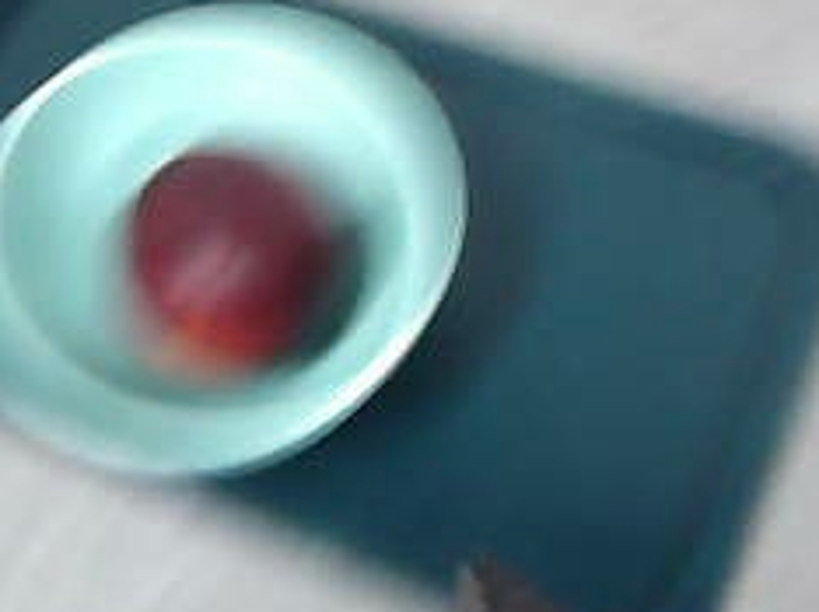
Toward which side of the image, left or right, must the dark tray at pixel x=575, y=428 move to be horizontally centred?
left
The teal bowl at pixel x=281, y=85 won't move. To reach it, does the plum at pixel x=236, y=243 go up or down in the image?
up
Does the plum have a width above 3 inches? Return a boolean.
false
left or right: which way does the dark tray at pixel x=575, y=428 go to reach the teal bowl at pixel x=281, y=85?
left
